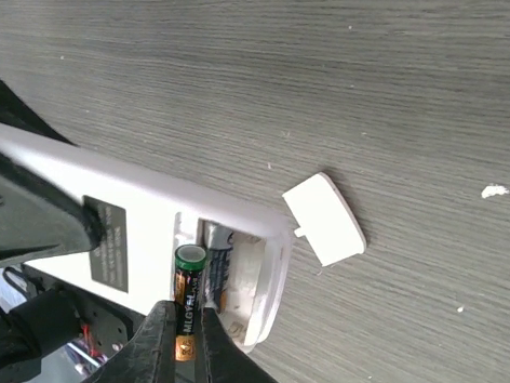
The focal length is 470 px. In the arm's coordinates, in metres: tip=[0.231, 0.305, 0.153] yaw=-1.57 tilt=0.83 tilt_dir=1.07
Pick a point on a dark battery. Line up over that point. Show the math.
Dark battery: at (188, 273)
Going straight down, the gripper lands at: (379, 193)
Gap right in the picture ≈ 0.006 m, after correcting for the viewing angle (in raw pixels, the point is left of the landing spot)
Gap up in the picture ≈ 0.019 m, after correcting for the viewing angle (in raw pixels, the point is below the landing spot)
Picture right, in the arm's axes = (cos(yaw), sin(yaw)) = (cos(-1.57), sin(-1.57)) = (0.001, -1.000)
Picture up, in the arm's axes = (-sin(yaw), cos(yaw)) = (1.000, 0.001)
Move = gap right * picture right + gap up * picture up = 0.006 * (0.001, -1.000) + 0.019 * (1.000, 0.001) = (0.019, -0.006) m
Goal = tip + move = (0.231, 0.305) + (0.019, -0.006) = (0.250, 0.299) m
Distance to move = sqrt(0.019^2 + (-0.006)^2) = 0.01992 m
Lined up before moving (within 0.02 m)? 0.01992 < 0.02, so yes
